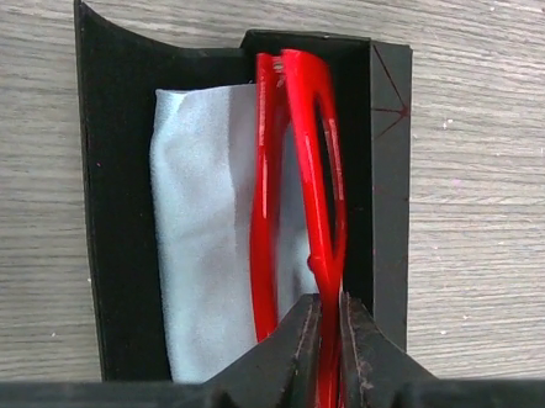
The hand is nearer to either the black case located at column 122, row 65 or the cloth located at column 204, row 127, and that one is the cloth.
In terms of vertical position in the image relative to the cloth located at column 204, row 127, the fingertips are further down.
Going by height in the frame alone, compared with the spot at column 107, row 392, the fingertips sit higher.
